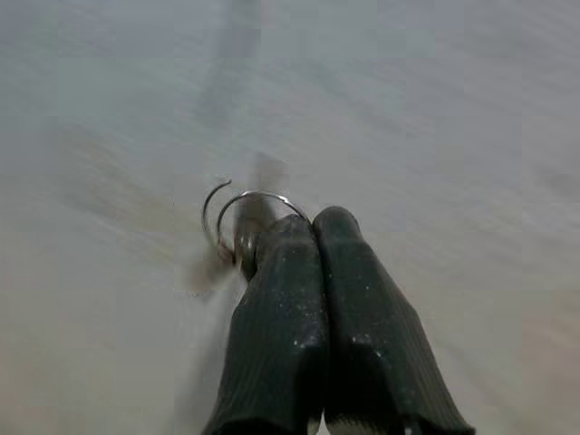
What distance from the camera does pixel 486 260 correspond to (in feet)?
0.475

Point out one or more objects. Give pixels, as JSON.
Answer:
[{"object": "thin silver wire ring", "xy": [242, 227]}]

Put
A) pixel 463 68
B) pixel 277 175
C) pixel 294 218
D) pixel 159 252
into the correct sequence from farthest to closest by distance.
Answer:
pixel 159 252 > pixel 277 175 > pixel 463 68 > pixel 294 218

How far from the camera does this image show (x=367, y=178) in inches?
5.73

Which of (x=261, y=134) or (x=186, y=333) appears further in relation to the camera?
(x=186, y=333)

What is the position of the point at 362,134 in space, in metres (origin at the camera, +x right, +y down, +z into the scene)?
(0.027, -0.030, 0.140)

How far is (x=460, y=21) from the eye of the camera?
0.123m

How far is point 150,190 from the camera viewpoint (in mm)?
182

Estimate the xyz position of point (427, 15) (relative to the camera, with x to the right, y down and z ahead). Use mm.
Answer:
(46, -67, 124)

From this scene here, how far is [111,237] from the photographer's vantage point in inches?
8.20

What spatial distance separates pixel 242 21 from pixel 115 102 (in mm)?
72

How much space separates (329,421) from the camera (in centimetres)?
6.6

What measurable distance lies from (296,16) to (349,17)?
0.061 feet

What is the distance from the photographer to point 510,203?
136 mm

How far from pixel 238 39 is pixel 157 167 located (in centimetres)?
7.2

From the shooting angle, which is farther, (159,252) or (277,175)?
(159,252)

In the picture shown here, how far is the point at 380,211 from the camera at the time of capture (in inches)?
5.89
